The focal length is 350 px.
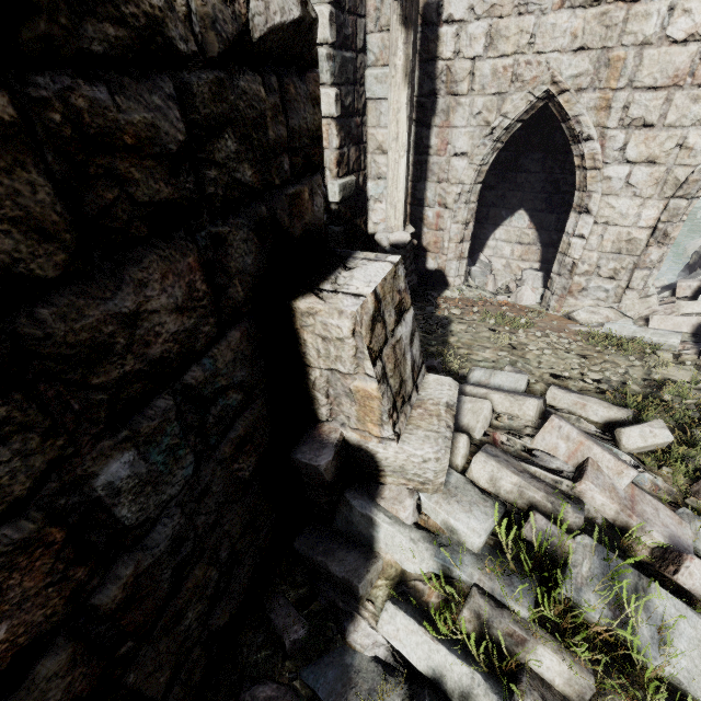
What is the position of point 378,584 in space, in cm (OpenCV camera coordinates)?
(18, 151, 226)

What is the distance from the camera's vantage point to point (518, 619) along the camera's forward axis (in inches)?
72.4

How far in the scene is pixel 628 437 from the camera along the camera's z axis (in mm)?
2896

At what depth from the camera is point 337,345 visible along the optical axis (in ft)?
6.37

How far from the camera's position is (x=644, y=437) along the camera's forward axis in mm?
2850

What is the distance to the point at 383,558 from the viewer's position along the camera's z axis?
233cm

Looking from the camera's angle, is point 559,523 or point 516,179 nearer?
point 559,523

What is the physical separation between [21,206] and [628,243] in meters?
6.81

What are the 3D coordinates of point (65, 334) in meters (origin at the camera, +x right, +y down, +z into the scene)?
(-0.77, -0.04, 0.95)

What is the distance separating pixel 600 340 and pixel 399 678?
4676mm

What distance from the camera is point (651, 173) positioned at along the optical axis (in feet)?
15.6

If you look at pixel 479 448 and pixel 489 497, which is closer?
pixel 489 497

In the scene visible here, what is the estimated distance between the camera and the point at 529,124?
761 cm

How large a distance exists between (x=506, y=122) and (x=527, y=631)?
20.0 ft

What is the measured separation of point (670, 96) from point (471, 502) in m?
5.55

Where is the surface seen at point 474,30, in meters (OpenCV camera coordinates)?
(1.73, -4.46, 4.88)

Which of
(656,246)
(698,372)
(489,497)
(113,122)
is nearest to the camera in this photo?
(113,122)

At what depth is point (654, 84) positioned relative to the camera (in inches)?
171

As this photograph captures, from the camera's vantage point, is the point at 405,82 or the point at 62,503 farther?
the point at 405,82

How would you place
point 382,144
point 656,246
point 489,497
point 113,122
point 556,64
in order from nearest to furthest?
point 113,122, point 489,497, point 556,64, point 656,246, point 382,144

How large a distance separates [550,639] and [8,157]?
2836 mm

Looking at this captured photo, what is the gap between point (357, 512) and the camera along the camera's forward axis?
94.9 inches

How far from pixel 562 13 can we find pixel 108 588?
6.92 meters
